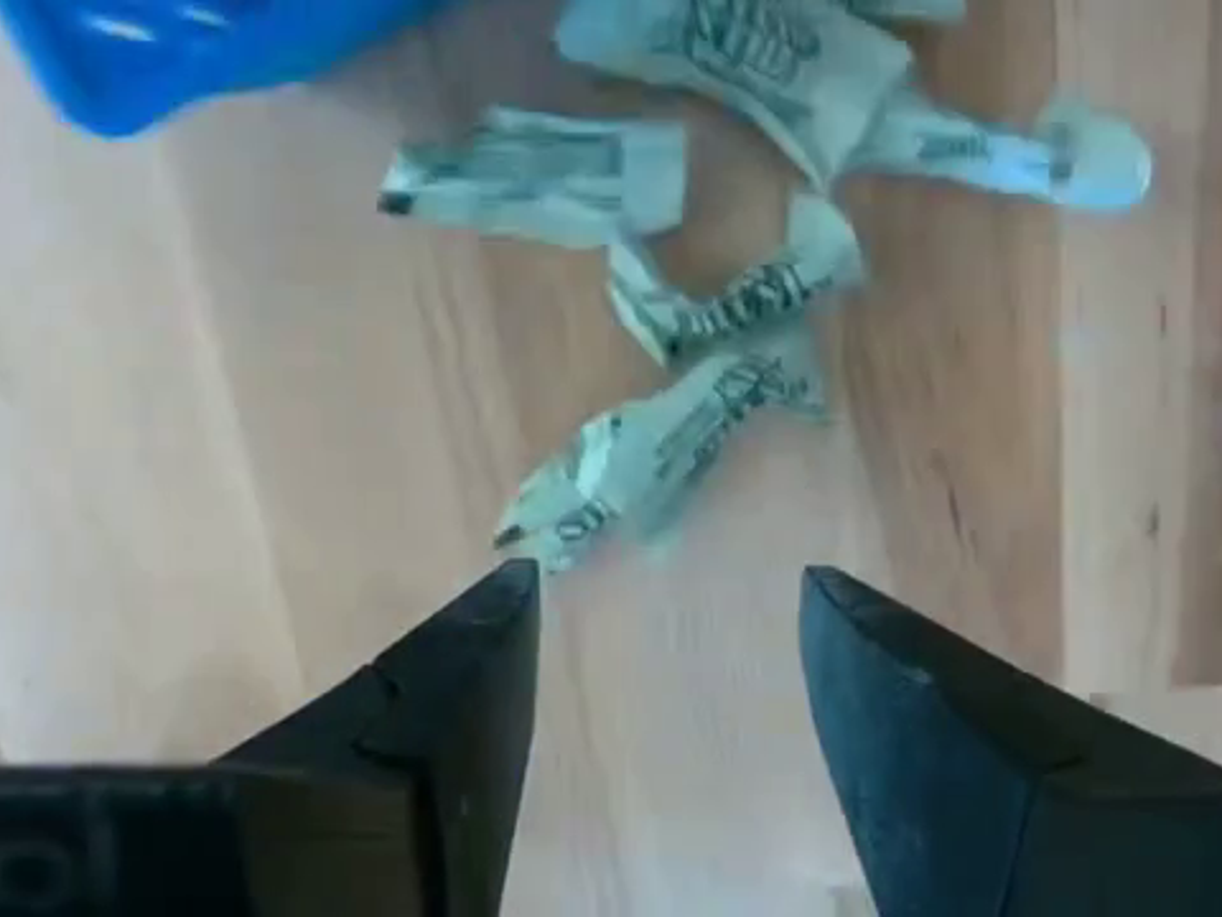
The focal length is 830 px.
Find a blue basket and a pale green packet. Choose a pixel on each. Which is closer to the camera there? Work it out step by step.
Blue basket: at (128, 54), depth ~ 12.1 cm
Pale green packet: at (637, 459), depth ~ 16.7 cm
Comparison: 12.1 < 16.7
Closer to the camera: blue basket
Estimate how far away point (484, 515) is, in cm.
18.7
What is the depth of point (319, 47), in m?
0.14
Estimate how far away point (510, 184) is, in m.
0.16
